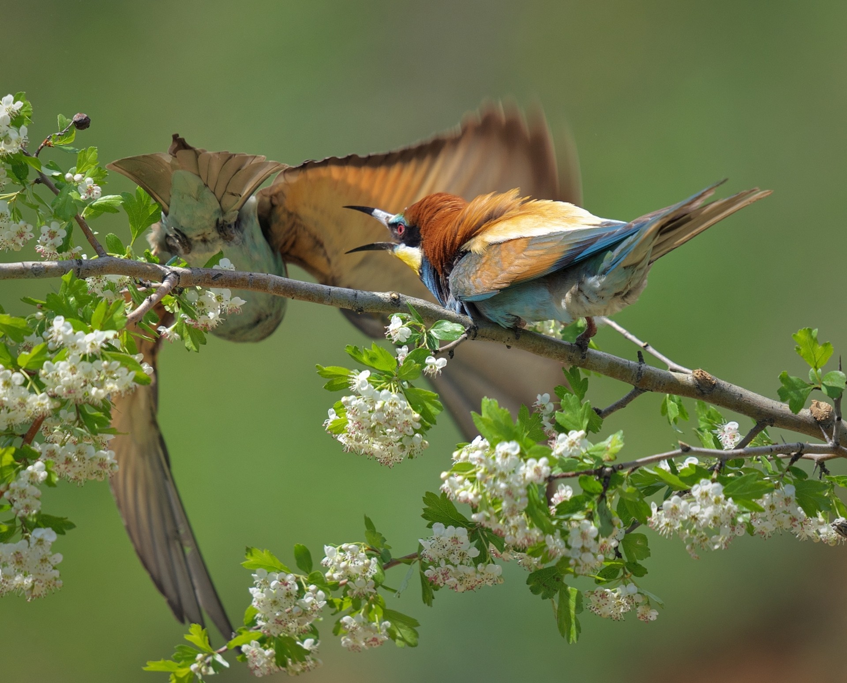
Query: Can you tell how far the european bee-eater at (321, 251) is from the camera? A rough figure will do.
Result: Roughly 66 centimetres.
